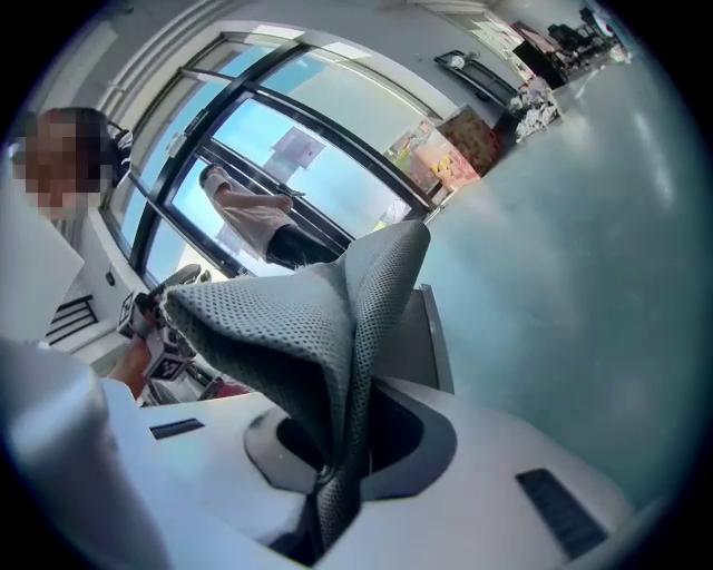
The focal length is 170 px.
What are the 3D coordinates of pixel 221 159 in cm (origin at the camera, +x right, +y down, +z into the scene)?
(-130.9, -123.7, 113.3)

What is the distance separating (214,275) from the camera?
4.476 ft

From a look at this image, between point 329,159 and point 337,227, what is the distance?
0.64 meters

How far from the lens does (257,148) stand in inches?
46.38

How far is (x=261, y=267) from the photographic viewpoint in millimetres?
1444

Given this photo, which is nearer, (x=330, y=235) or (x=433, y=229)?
(x=433, y=229)

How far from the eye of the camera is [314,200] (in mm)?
1353

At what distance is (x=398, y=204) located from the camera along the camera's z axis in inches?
56.64

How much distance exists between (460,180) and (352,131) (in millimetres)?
1071

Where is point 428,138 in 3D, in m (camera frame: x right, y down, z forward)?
(0.544, -1.127, 0.974)

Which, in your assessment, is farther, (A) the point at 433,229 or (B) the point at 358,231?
(B) the point at 358,231

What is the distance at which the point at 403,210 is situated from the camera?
1456 mm

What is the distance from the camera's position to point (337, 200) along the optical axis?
1.38 metres

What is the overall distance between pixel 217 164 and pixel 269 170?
0.57 meters

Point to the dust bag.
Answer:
[300,324]

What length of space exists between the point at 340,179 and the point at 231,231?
1.12 metres

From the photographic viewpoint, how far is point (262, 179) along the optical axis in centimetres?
124.0
